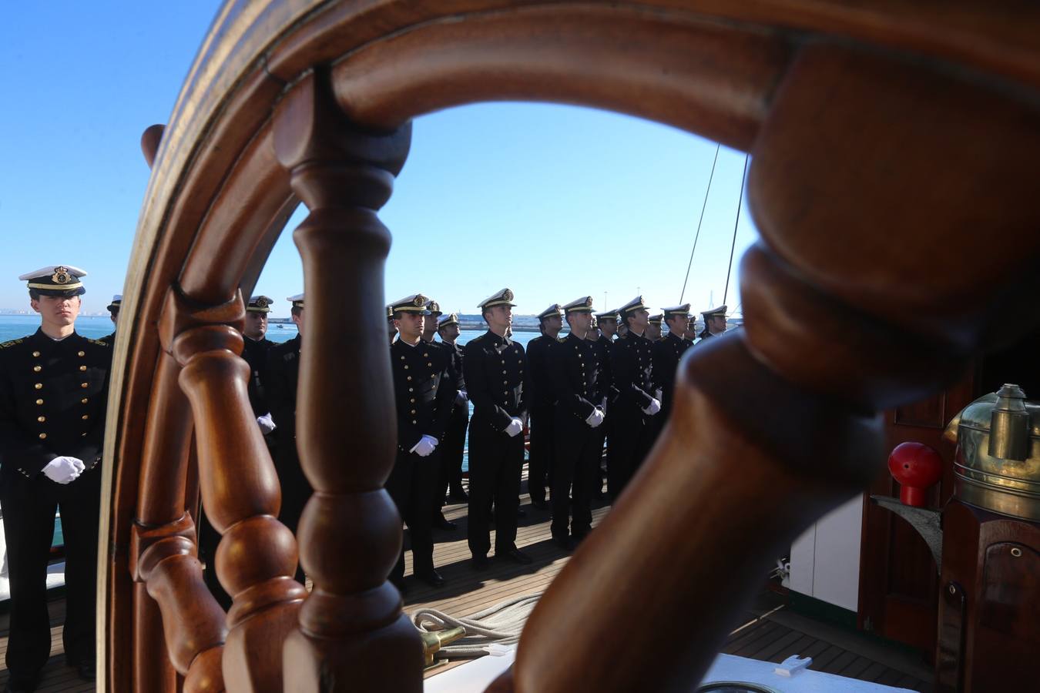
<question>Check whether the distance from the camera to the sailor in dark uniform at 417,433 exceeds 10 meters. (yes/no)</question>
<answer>No.</answer>
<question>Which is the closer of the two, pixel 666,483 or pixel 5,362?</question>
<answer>Pixel 666,483.</answer>
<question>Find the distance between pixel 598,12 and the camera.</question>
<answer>1.11 meters.</answer>
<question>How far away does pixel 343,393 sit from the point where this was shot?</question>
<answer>1.25 meters.</answer>
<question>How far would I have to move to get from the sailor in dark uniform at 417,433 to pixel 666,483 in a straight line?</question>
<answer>3.68 meters.</answer>
